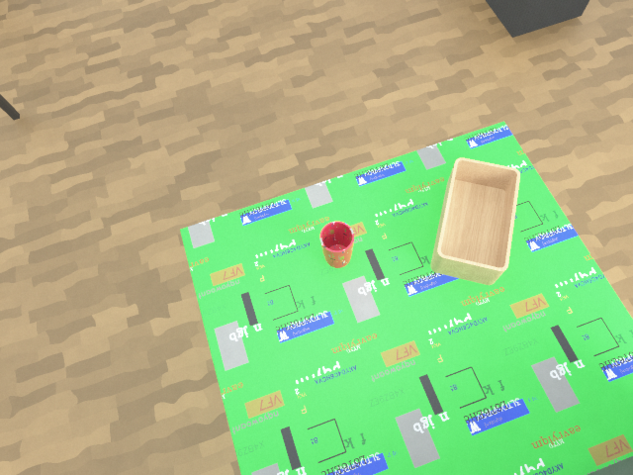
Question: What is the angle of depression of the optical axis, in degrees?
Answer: 66

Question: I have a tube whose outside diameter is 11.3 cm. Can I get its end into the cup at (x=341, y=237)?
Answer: no

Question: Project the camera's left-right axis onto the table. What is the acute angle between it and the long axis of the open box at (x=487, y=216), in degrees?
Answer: 74

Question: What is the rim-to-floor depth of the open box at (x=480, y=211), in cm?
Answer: 7.8

